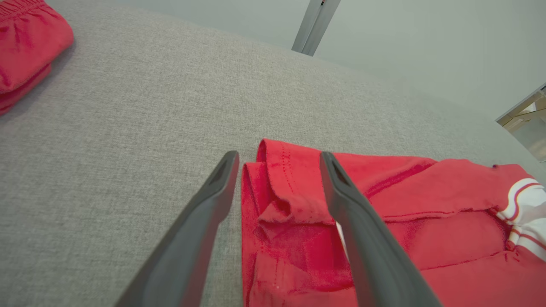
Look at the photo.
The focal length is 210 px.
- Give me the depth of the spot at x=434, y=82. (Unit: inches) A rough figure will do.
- approximately 29 in
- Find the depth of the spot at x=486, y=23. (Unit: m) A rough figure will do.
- approximately 0.58 m
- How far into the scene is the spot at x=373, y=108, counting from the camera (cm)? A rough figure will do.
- approximately 28 cm
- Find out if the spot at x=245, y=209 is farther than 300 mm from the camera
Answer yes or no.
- no
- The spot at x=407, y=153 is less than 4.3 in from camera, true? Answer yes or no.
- no
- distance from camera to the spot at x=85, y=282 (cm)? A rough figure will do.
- approximately 9 cm
